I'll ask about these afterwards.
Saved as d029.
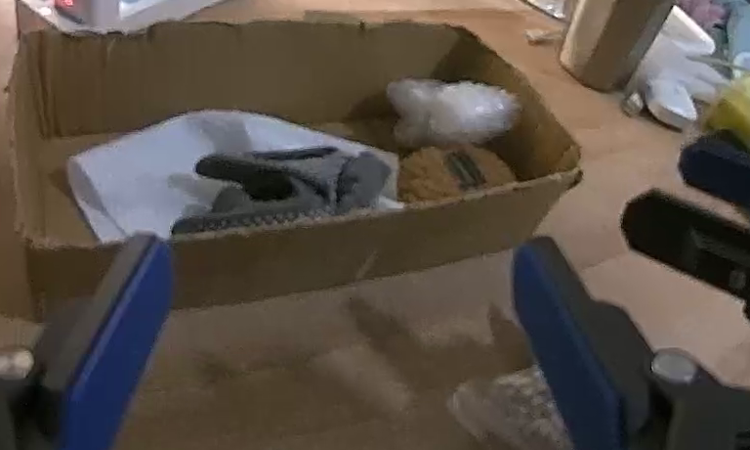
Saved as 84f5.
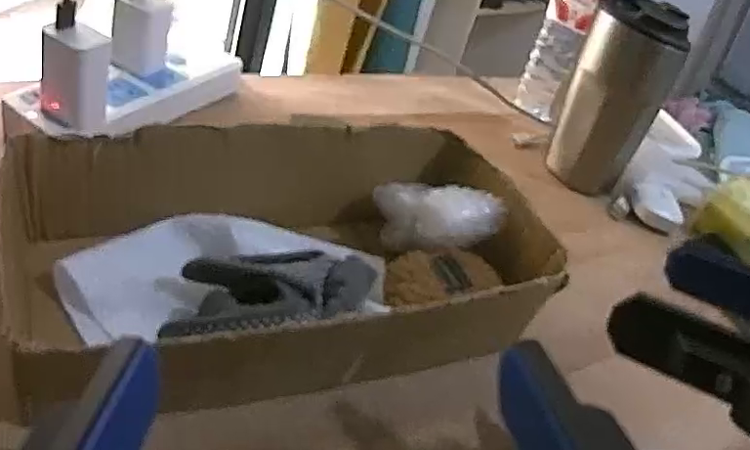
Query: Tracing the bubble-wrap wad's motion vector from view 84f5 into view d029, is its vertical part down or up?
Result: Up.
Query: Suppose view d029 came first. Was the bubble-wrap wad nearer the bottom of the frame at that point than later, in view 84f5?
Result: No.
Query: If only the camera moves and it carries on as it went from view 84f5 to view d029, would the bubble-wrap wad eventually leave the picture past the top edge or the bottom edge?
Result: The top edge.
